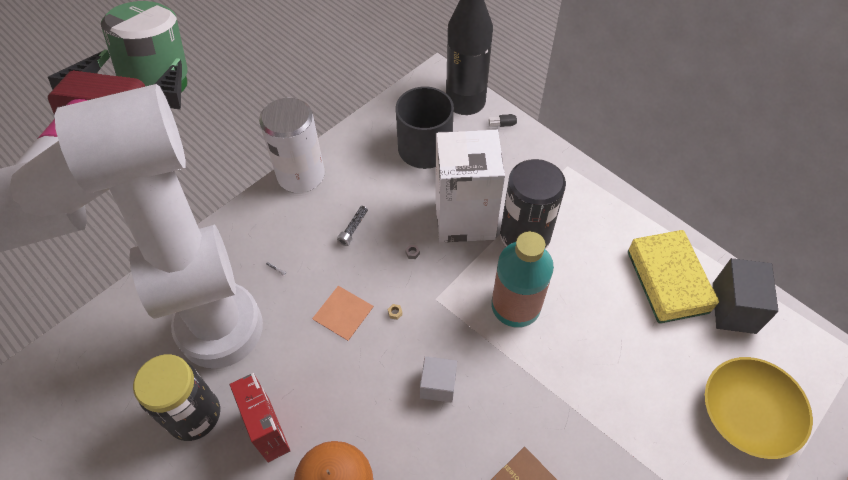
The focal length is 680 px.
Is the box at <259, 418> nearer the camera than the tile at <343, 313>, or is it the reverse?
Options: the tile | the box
the box

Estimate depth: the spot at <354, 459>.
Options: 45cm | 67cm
67cm

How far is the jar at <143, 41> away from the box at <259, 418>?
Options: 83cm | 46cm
46cm

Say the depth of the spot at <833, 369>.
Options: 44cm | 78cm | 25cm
78cm

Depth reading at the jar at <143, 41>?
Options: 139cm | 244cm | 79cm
79cm

